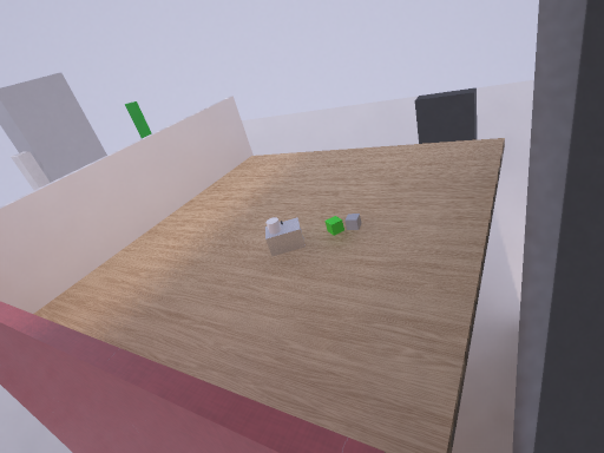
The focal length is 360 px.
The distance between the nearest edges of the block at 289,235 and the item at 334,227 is 2.5 inches.
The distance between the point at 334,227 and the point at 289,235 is 4.4 inches.
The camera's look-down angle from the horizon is 29 deg.
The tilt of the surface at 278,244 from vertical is 0 deg.
